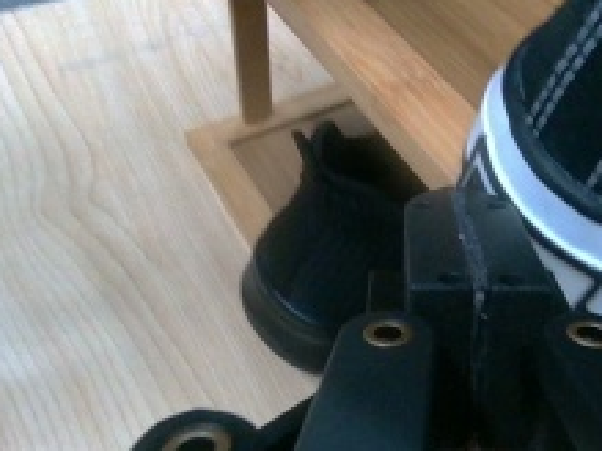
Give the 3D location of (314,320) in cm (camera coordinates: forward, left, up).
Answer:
(25.9, -0.7, -4.1)

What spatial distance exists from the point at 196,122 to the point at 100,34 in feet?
0.377

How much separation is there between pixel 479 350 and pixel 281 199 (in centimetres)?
28.4

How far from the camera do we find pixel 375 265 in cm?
23.5

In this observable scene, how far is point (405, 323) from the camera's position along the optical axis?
76 millimetres

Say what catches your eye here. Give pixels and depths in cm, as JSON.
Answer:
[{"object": "black shoe", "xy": [328, 257], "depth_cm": 24.1}]

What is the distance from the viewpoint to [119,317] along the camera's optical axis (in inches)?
12.73

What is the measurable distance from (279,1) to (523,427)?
0.455 feet

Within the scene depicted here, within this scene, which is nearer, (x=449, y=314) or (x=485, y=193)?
(x=449, y=314)

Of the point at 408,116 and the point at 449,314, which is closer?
the point at 449,314

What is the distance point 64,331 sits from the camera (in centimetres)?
31.8

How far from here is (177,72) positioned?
434 millimetres

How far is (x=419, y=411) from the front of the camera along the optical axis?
6.1 centimetres

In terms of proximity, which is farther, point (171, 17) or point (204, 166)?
point (171, 17)

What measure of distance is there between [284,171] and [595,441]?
0.325 meters

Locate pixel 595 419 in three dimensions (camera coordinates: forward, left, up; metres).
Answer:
(0.057, -0.030, -0.020)

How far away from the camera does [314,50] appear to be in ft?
0.546

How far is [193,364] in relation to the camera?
1.011 feet
